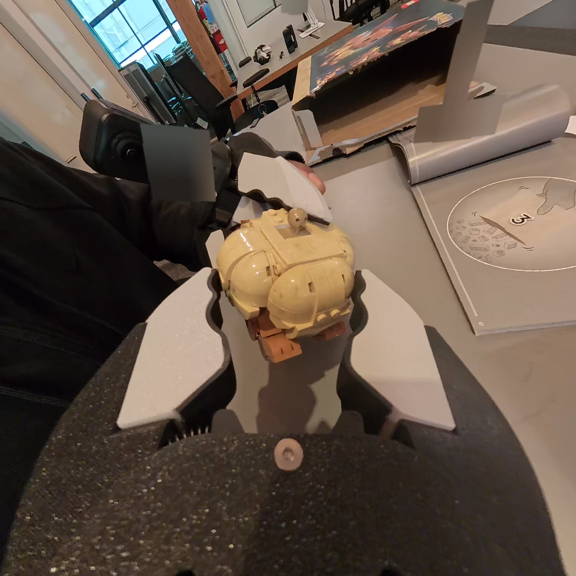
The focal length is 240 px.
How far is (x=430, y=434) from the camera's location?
0.06 m

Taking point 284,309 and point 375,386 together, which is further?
point 284,309

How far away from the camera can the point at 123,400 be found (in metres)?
0.06

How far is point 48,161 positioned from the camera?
0.980 ft

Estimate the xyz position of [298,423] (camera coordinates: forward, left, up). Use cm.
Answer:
(18.7, -0.8, -10.5)

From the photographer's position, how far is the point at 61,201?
27.3 cm

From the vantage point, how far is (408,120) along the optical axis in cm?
33.1

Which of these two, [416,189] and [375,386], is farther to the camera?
[416,189]

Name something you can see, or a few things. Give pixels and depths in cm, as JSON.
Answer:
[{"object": "brick model", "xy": [285, 277], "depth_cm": 10.8}]

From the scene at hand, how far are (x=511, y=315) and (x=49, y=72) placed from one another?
391.6 cm

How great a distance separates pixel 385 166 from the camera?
12.92 inches

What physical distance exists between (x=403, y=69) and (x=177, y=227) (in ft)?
1.74

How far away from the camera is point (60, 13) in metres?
2.65

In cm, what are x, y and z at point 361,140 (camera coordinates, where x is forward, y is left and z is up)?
(35.4, -10.8, 21.6)

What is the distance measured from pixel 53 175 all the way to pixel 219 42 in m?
2.88

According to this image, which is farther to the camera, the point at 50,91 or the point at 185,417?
the point at 50,91

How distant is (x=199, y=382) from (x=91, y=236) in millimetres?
311

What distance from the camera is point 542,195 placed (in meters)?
0.21
